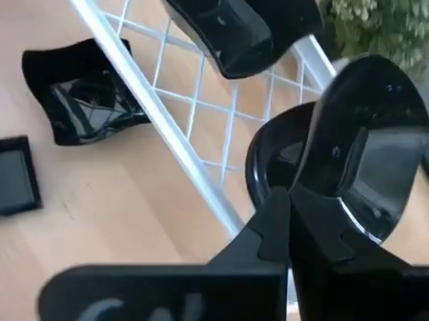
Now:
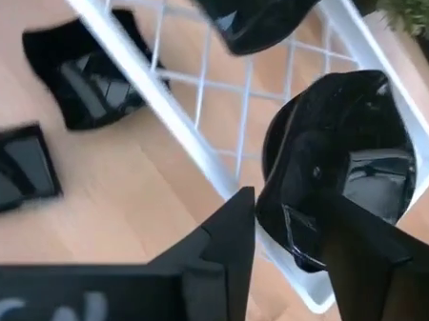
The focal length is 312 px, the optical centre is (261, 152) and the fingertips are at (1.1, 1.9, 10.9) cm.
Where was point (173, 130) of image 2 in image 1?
[168, 139]
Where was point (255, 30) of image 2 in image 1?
[242, 61]
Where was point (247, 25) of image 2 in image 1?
[236, 56]
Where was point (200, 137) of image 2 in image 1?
[191, 148]
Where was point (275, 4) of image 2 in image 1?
[259, 43]
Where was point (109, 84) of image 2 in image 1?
[92, 109]
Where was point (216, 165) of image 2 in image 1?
[204, 173]
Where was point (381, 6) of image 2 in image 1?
[346, 54]
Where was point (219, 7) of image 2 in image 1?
[214, 40]
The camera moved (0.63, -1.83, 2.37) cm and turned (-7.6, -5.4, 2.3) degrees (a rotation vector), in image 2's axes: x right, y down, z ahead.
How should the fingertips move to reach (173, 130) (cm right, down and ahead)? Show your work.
Match in image 1: (168, 139)
Lens distortion: small
Corrected for the turn = (168, 139) rotated by (7.6, 5.4, -2.3) degrees = (197, 101)
Shift in y = 101 - 130 = -29 px
Pixels from centre = 101 - 152 = -51 px
Depth = (focal length · move down - pixels from centre · move ahead) / shift = (312 · (-1.83) - (-51) · 2.37) / (-29) = (-570.96 - (-120.87)) / (-29) = -450.09 / (-29) = 15.5 cm
Right of the camera = (x - centre x) · depth / focal length = (173 - 261) · 15.5 / 312 = -4.4 cm
Down from the camera = (y - centre y) · depth / focal length = (130 - 152) · 15.5 / 312 = -1.1 cm
From the fingertips = (right, down, depth) - fingertips = (-4.4, -1.1, 15.5) - (1.1, 1.9, 10.9) = (-5.5, -3.0, 4.6) cm
Would closing now pinch that exact spot? no
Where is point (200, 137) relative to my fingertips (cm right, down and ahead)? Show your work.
Match in image 1: (191, 148)
Lens distortion: small
Corrected for the turn = (191, 148) rotated by (7.6, 5.4, -2.3) degrees = (220, 109)
Shift in y = 109 - 137 = -28 px
Pixels from centre = 109 - 152 = -43 px
Depth = (focal length · move down - pixels from centre · move ahead) / shift = (312 · (-1.83) - (-43) · 2.37) / (-28) = (-570.96 - (-101.91)) / (-28) = -469.05 / (-28) = 16.8 cm
Right of the camera = (x - centre x) · depth / focal length = (200 - 261) · 16.8 / 312 = -3.3 cm
Down from the camera = (y - centre y) · depth / focal length = (137 - 152) · 16.8 / 312 = -0.8 cm
From the fingertips = (right, down, depth) - fingertips = (-3.3, -0.8, 16.8) - (1.1, 1.9, 10.9) = (-4.4, -2.7, 5.9) cm
Would closing now pinch that exact spot? no
